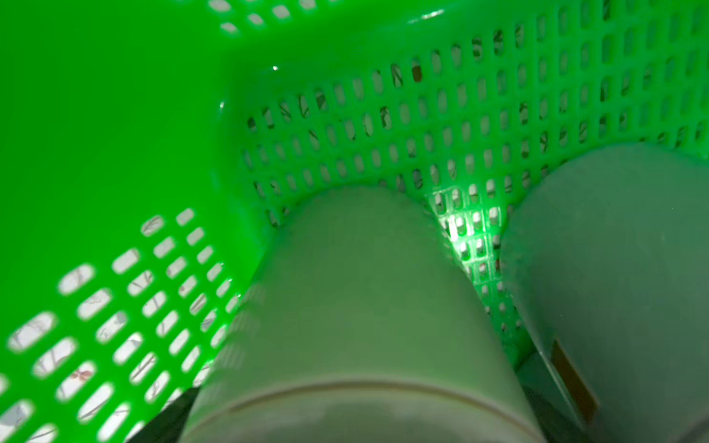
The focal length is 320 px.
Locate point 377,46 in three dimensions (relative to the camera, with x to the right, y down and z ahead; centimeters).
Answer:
(0.7, -5.3, 10.4)

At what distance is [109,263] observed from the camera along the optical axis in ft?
0.302

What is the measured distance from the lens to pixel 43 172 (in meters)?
0.075

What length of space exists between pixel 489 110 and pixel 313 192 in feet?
0.230

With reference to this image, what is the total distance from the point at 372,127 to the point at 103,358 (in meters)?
0.102

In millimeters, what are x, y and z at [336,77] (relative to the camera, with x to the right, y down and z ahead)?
(-6, -45, 109)

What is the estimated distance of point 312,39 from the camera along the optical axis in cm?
10.4

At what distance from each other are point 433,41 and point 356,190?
0.053m

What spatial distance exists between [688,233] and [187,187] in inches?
5.79

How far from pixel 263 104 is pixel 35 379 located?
0.091 m

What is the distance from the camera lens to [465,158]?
11.6cm

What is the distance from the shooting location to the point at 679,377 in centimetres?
6.3

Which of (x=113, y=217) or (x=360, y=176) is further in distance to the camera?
(x=360, y=176)

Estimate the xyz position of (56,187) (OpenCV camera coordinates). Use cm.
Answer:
(-6.9, -0.8, 7.8)

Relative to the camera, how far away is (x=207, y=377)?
0.239 ft

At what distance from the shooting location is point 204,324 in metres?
0.120

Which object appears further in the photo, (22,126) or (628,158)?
(628,158)

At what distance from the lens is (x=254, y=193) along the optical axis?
12.7 cm

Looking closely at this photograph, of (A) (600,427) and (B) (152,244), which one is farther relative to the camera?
(B) (152,244)

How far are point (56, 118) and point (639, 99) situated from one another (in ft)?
0.547

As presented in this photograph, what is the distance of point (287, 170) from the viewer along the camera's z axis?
123mm
